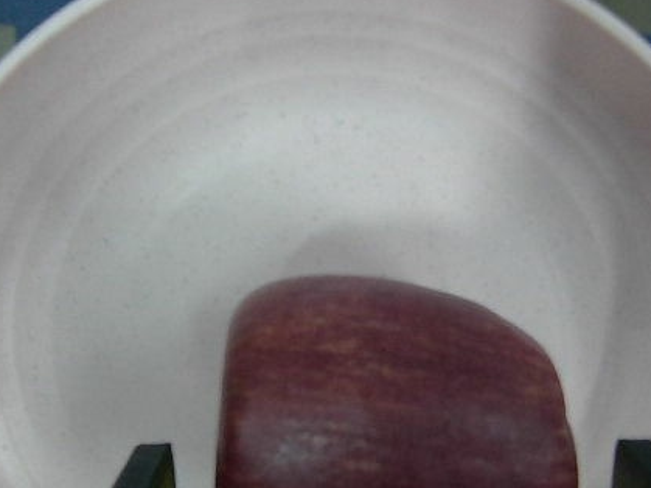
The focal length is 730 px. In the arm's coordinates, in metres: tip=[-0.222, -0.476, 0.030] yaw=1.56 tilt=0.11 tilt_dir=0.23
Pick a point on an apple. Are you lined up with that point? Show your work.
Apple: pixel (396, 471)
Spot straight below the gripper: (391, 462)
Offset right in the picture ~ -0.002 m
Offset up in the picture ~ 0.024 m
Picture right, in the arm's axes = (cos(yaw), sin(yaw)) = (cos(1.56), sin(1.56)) = (0.011, 1.000)
Picture up, in the arm's axes = (-sin(yaw), cos(yaw)) = (-1.000, 0.011)
Move = offset right * picture right + offset up * picture up = -0.002 * (0.011, 1.000) + 0.024 * (-1.000, 0.011) = (-0.024, -0.002) m
Target = tip + move = (-0.222, -0.476) + (-0.024, -0.002) = (-0.246, -0.478) m
Length of the move = sqrt((-0.024)**2 + (-0.002)**2) = 0.024 m
Lined up (within 0.02 m)? 0.024 >= 0.02, so no
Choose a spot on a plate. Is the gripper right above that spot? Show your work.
Plate: pixel (275, 103)
Spot straight below the gripper: (391, 462)
Offset right in the picture ~ -0.024 m
Offset up in the picture ~ 0.075 m
Picture right, in the arm's axes = (cos(yaw), sin(yaw)) = (cos(1.56), sin(1.56)) = (0.011, 1.000)
Picture up, in the arm's axes = (-sin(yaw), cos(yaw)) = (-1.000, 0.011)
Move = offset right * picture right + offset up * picture up = -0.024 * (0.011, 1.000) + 0.075 * (-1.000, 0.011) = (-0.075, -0.023) m
Target = tip + move = (-0.222, -0.476) + (-0.075, -0.023) = (-0.297, -0.499) m
Length of the move = sqrt((-0.075)**2 + (-0.023)**2) = 0.078 m
Lined up (within 0.02 m)? 0.078 >= 0.02, so no
